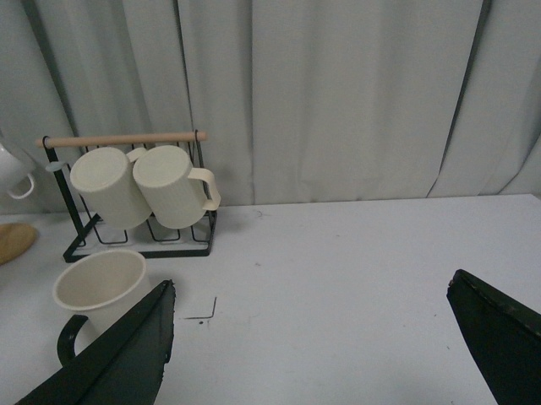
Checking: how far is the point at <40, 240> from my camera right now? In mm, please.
The camera is 574mm from the point at <40, 240>.

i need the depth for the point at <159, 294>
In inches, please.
Roughly 3.5in.

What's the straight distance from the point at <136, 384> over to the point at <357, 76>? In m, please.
It comes to 0.515m.

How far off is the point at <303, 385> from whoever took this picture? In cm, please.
Approximately 34.0cm.

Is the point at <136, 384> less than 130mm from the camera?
Yes.

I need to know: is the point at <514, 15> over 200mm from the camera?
Yes.

